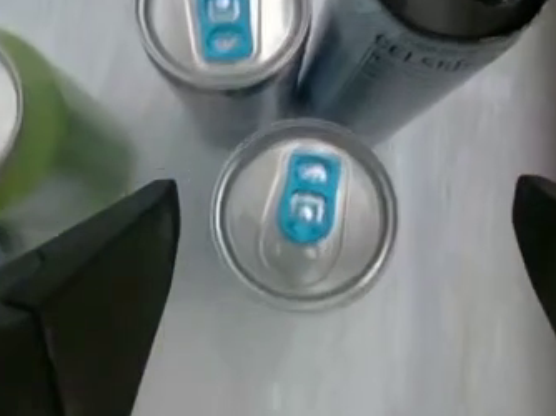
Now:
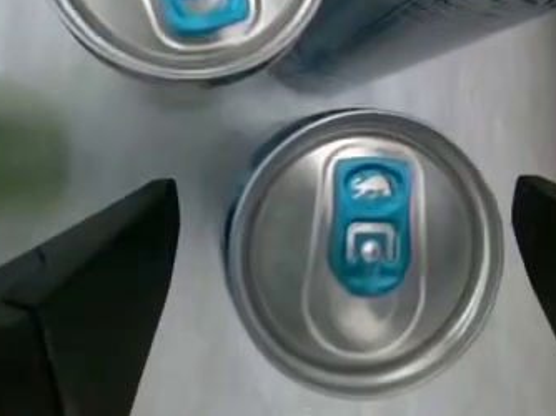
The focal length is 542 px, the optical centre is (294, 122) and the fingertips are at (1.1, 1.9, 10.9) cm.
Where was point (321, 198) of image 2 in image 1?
[278, 177]
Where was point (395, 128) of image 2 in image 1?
[333, 138]
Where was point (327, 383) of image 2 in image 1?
[277, 304]
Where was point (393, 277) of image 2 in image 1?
[321, 235]
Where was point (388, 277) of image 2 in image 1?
[318, 234]
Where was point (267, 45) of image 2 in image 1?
[262, 72]
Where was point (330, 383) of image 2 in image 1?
[280, 304]
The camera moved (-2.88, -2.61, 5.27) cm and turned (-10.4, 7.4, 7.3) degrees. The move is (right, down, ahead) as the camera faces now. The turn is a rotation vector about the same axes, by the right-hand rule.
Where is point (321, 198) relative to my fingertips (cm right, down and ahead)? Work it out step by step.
Match in image 1: (278, 177)
Lens distortion: small
Without the rotation = (278, 177) rotated by (10.4, -7.4, -7.3) degrees = (208, 85)
Parallax in x = 208 - 321 = -113 px
Pixels from centre = 208 - 294 = -86 px
Depth = (focal length * move right - pixels from centre * move ahead) / parallax = (542 * (-2.88) - (-86) * 5.27) / (-113) = (-1560.96 - (-453.22)) / (-113) = -1107.74 / (-113) = 9.8 cm
Right of the camera = (x - centre x) * depth / focal length = (321 - 294) * 9.8 / 542 = 0.5 cm
Down from the camera = (y - centre y) * depth / focal length = (198 - 122) * 9.8 / 542 = 1.4 cm
Offset = (right, down, depth) - fingertips = (0.5, 1.4, 9.8) - (1.1, 1.9, 10.9) = (-0.6, -0.5, -1.1) cm
Between the fingers? yes
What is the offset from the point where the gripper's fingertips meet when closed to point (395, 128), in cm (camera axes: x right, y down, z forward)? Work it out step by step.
Match in image 1: (333, 138)
Lens distortion: small
Without the rotation = (333, 138) rotated by (10.4, -7.4, -7.3) degrees = (258, 38)
Parallax in x = 258 - 395 = -137 px
Pixels from centre = 258 - 294 = -36 px
Depth = (focal length * move right - pixels from centre * move ahead) / parallax = (542 * (-2.88) - (-36) * 5.27) / (-137) = (-1560.96 - (-189.72)) / (-137) = -1371.24 / (-137) = 10.0 cm
Right of the camera = (x - centre x) * depth / focal length = (395 - 294) * 10.0 / 542 = 1.9 cm
Down from the camera = (y - centre y) * depth / focal length = (128 - 122) * 10.0 / 542 = 0.1 cm
Offset = (right, down, depth) - fingertips = (1.9, 0.1, 10.0) - (1.1, 1.9, 10.9) = (0.8, -1.8, -0.9) cm
Between the fingers? no
